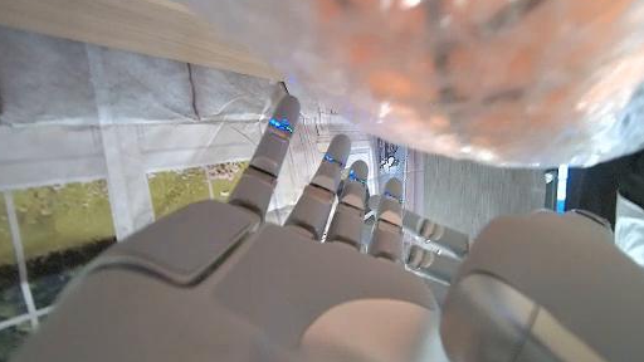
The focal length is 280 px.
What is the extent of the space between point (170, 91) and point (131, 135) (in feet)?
0.244

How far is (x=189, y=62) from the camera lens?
41.7cm

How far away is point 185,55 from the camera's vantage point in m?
0.390

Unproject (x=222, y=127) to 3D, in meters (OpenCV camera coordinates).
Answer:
(-0.152, -0.077, 0.457)

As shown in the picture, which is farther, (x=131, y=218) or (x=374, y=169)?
(x=374, y=169)

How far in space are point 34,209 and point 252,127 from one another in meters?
0.266

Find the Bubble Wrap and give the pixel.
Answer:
(601, 92)

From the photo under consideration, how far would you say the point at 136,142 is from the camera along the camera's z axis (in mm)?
388

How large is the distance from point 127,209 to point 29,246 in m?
0.086

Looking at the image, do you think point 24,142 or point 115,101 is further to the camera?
point 115,101

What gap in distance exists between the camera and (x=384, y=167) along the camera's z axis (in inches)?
32.71

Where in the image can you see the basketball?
[488,55]

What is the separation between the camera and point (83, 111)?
355 mm

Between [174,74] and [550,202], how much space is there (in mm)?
1828

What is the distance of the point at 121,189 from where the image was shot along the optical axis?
1.241 ft

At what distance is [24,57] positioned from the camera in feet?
1.075

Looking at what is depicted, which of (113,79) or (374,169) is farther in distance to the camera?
(374,169)

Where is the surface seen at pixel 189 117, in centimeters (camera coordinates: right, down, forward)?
(-18.7, -8.5, 42.7)

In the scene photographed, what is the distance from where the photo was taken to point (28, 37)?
0.329 metres
